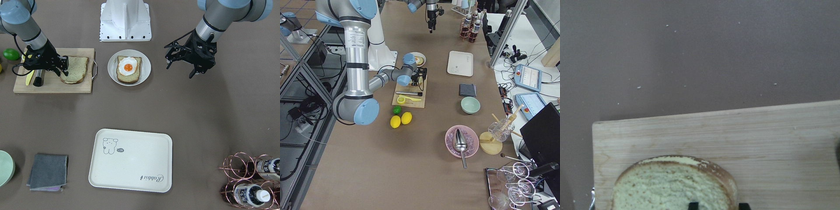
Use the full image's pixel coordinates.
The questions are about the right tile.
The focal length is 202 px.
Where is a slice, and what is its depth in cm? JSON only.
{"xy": [670, 184], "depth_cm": 15.1}
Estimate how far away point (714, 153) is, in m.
0.166
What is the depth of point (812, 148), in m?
0.149
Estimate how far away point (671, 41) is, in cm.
20.5
